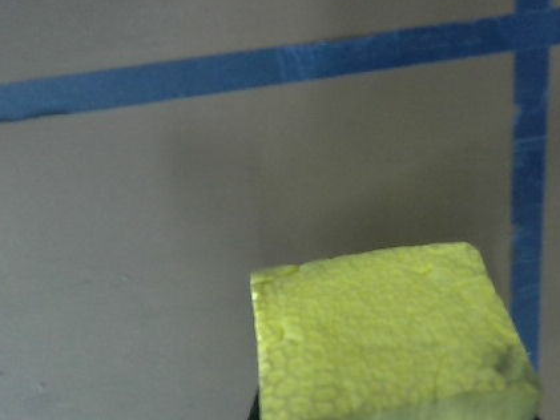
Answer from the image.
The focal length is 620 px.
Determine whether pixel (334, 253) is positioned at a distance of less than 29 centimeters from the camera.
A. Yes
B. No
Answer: A. Yes
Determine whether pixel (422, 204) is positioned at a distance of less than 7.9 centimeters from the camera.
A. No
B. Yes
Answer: A. No
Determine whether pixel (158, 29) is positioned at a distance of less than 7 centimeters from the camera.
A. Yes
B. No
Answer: B. No
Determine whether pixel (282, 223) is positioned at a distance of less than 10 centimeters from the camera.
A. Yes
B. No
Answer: B. No
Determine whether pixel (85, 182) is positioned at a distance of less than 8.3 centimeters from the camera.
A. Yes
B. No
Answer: B. No
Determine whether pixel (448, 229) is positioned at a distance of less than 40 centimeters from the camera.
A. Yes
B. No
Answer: A. Yes
